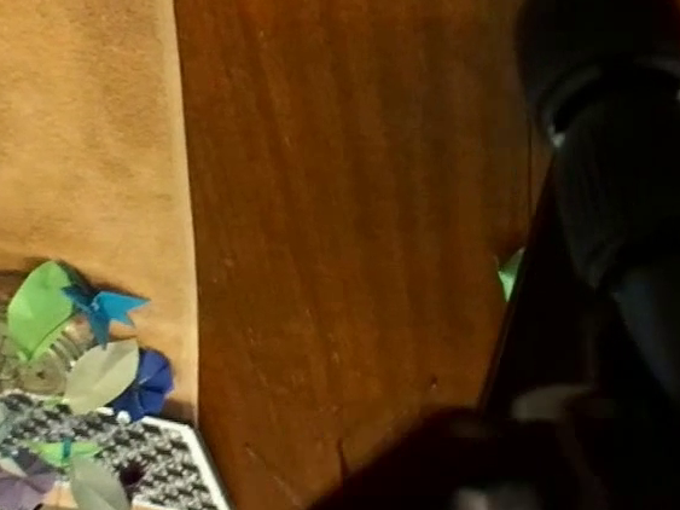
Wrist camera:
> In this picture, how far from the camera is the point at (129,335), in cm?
72.2 centimetres.
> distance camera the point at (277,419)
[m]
0.758 metres.
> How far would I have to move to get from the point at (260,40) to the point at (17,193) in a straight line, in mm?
239 millimetres.
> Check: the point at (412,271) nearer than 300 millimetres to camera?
No.
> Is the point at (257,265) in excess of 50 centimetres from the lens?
Yes.
